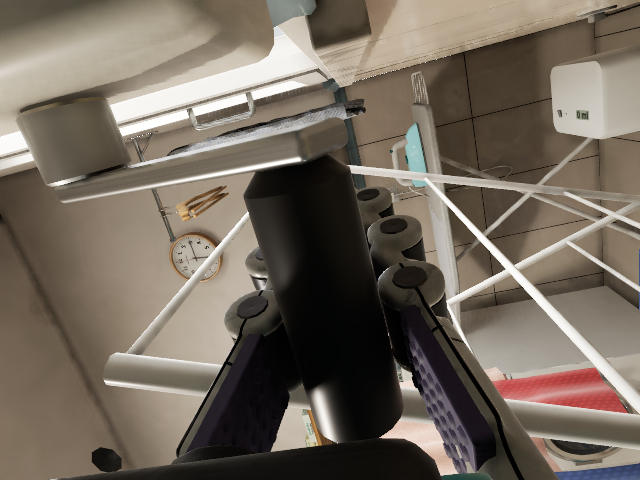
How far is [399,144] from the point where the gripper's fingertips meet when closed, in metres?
1.781

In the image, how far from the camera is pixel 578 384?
1.781ft

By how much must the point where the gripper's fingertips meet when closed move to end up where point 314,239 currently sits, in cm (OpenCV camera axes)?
(-0.7, 0.7, -7.6)

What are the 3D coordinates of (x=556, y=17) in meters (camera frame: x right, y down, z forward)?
(0.654, -0.615, 1.128)

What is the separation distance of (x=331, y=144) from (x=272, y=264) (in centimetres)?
2.5

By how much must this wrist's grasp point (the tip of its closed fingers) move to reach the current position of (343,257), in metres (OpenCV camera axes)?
(-0.001, 0.010, -0.073)

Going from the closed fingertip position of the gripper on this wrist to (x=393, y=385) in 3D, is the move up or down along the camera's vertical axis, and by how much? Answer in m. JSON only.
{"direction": "down", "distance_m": 0.039}

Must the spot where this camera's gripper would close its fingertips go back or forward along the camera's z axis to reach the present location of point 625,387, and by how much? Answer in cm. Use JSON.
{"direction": "forward", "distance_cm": 5.6}

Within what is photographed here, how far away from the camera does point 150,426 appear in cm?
282.9

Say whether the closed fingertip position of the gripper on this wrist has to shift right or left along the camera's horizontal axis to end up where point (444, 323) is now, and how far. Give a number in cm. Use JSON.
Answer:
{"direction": "right", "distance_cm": 2.1}

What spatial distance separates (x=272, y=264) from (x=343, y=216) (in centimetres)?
1.7

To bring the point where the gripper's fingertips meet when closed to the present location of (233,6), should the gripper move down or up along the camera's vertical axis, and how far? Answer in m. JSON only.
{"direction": "up", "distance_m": 0.043}

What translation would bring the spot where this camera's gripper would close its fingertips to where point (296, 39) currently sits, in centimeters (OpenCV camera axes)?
(-2.7, -17.3, 21.7)

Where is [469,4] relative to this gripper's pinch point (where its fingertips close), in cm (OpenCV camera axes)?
(15.4, -24.5, 28.6)

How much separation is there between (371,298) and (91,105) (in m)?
0.092

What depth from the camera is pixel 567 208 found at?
1.887 metres

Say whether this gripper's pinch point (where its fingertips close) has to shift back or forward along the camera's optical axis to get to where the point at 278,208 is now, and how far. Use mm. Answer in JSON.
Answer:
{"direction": "back", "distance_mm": 77}

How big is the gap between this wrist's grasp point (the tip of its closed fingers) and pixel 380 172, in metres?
0.607

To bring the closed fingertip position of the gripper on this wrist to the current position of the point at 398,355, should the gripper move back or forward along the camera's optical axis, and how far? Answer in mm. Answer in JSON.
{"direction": "back", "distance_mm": 51}

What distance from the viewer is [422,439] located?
619mm
